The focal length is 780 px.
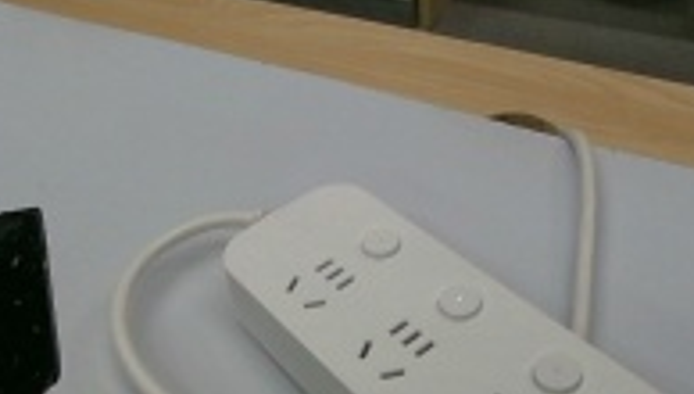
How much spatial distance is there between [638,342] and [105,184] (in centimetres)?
25.7

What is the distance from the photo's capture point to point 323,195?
0.322 m

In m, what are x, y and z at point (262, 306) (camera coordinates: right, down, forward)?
(-0.030, 0.039, 0.280)

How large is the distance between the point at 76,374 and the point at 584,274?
0.667 ft

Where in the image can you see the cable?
(148, 385)

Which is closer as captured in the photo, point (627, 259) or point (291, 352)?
point (291, 352)

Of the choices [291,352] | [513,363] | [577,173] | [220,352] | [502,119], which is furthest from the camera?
[502,119]

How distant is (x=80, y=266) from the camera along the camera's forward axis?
347 millimetres

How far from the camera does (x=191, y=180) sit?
0.385m

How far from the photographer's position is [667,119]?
426 millimetres

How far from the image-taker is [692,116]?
0.426m

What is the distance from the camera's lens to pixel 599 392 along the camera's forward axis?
23.2 centimetres

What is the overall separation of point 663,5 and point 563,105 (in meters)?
1.468

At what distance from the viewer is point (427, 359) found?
249 mm

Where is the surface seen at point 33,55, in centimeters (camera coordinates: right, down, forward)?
(-20.0, -9.0, 49.2)

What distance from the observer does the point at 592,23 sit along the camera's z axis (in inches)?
67.02

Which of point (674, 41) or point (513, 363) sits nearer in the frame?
point (513, 363)

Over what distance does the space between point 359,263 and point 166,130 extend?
17.5 cm
